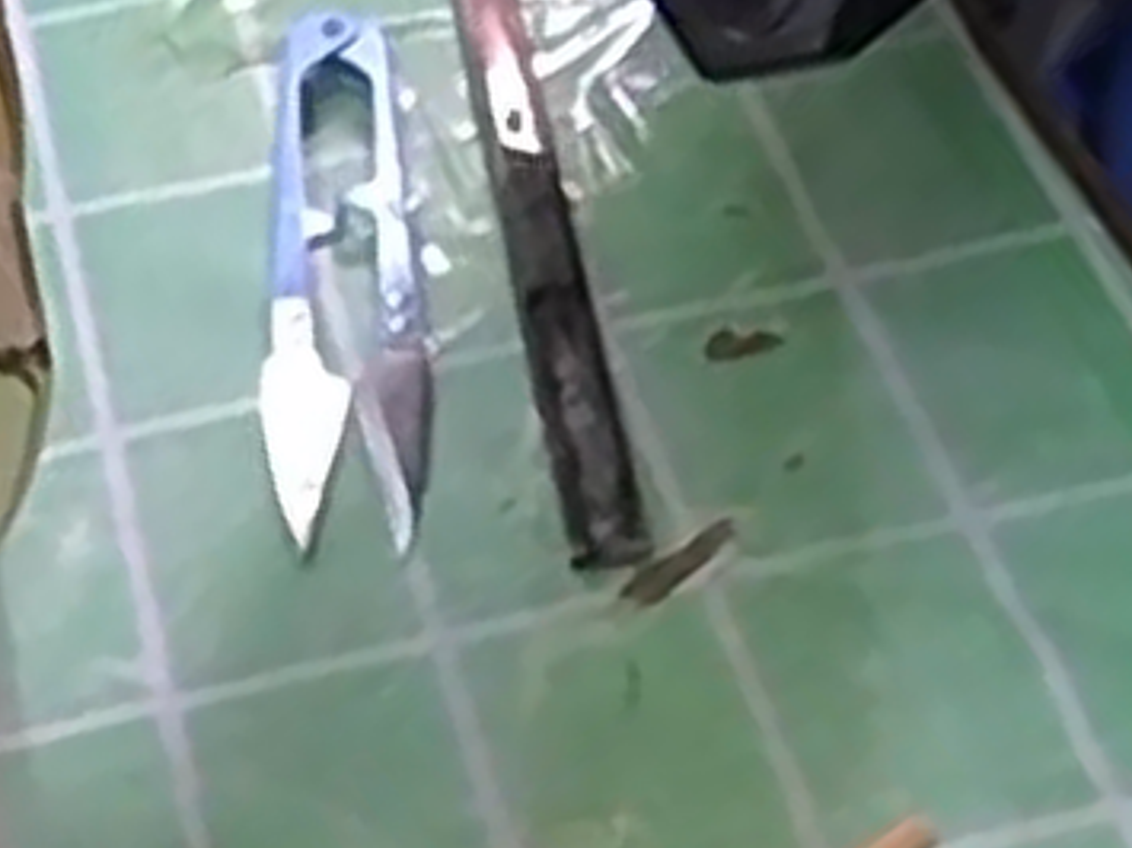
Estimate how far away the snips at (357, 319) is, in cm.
36.4
